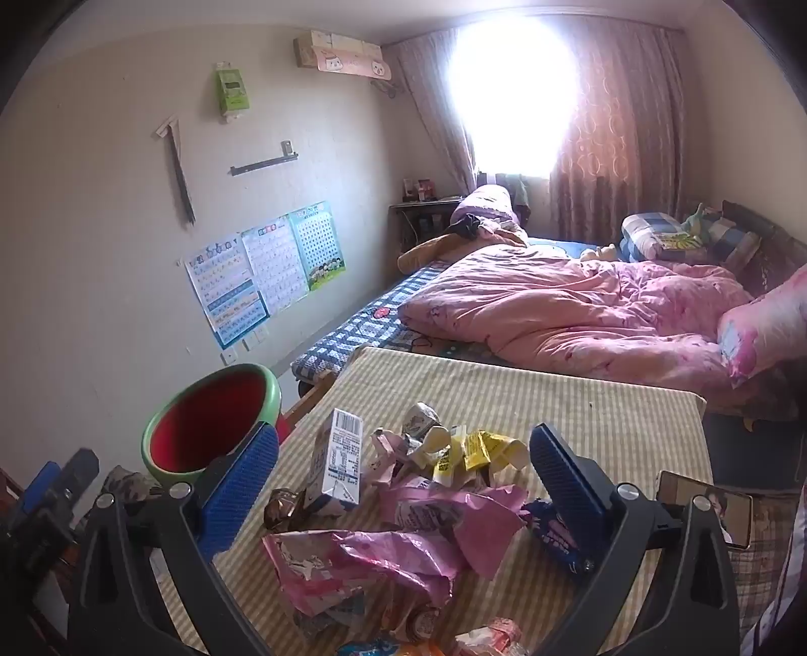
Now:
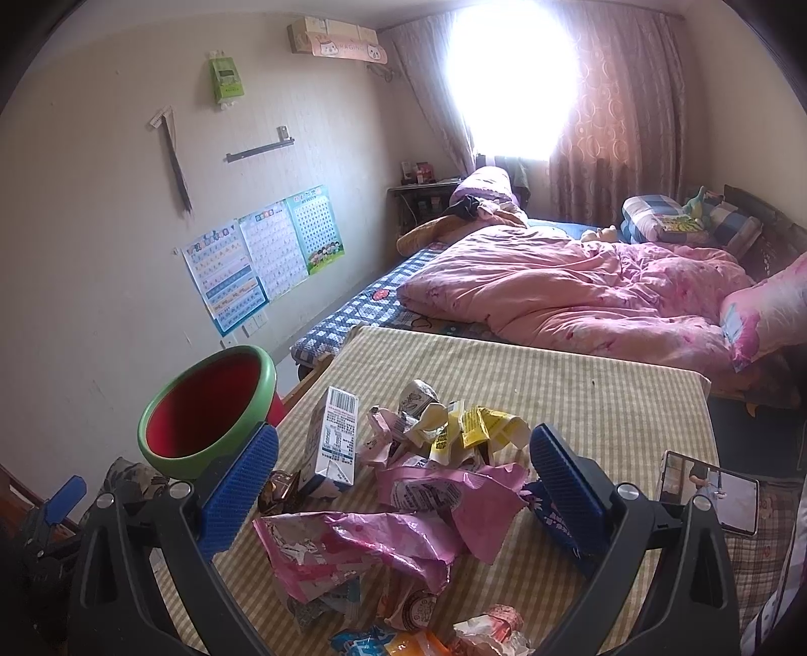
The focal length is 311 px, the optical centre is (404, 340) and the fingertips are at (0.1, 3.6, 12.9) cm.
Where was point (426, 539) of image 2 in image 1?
[430, 556]
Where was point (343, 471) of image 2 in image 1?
[349, 490]
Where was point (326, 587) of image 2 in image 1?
[332, 601]
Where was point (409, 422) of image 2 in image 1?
[413, 444]
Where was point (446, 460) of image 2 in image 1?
[449, 482]
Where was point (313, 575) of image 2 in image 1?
[320, 590]
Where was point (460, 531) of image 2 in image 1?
[462, 548]
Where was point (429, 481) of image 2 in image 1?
[433, 501]
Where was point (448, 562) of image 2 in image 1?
[450, 578]
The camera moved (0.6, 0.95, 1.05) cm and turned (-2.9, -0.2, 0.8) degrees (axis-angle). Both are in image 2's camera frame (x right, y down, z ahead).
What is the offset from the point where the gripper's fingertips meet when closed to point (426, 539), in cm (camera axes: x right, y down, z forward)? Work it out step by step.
In image 1: (430, 556)
Lens distortion: too large to triangulate
Depth by eye ≈ 17.6 cm
Right of the camera ≈ 1.5 cm
Down from the camera ≈ 13.2 cm
Offset = (right, down, depth) − fingertips = (1.5, 13.2, 17.6) − (0.1, 3.6, 12.9) = (1.4, 9.6, 4.7) cm
Between the fingers? no
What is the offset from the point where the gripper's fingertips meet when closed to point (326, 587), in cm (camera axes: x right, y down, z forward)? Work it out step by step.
In image 1: (332, 601)
Lens distortion: too large to triangulate
Depth by eye ≈ 16.7 cm
Right of the camera ≈ -5.6 cm
Down from the camera ≈ 17.8 cm
Offset = (right, down, depth) − fingertips = (-5.6, 17.8, 16.7) − (0.1, 3.6, 12.9) = (-5.7, 14.2, 3.8) cm
Between the fingers? no
